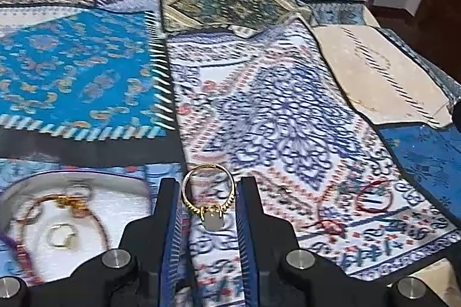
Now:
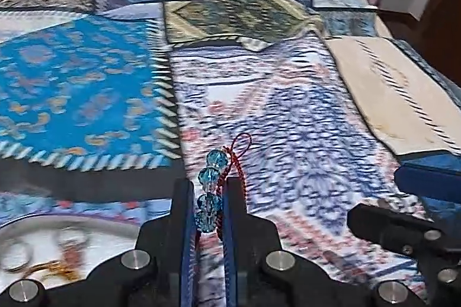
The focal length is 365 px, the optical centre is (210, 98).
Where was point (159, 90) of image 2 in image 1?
[156, 71]
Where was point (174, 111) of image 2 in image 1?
[170, 89]
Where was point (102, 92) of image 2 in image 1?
[104, 73]
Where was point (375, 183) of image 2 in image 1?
[352, 147]
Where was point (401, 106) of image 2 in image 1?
[381, 84]
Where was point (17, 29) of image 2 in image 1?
[23, 23]
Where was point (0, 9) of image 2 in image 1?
[6, 5]
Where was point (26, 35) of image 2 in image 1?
[34, 26]
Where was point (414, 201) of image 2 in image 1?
[389, 163]
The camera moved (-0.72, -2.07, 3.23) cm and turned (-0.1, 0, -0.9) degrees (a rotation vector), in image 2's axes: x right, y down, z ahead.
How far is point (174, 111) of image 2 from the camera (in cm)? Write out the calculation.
In image 1: (170, 89)
Lens distortion: small
Corrected for the turn = (170, 89) rotated by (0.1, 0, 0.9) degrees = (170, 88)
Parallax in y = 88 - 111 = -23 px
Pixels from centre = 88 - 98 = -10 px
Depth = (focal length · move down - pixels from centre · move ahead) / parallax = (365 · (-2.07) - (-10) · 3.23) / (-23) = (-755.55 - (-32.3)) / (-23) = -723.25 / (-23) = 31.4 cm
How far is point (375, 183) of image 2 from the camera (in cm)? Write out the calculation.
In image 1: (352, 147)
Lens distortion: too large to triangulate
Depth ≈ 23.2 cm
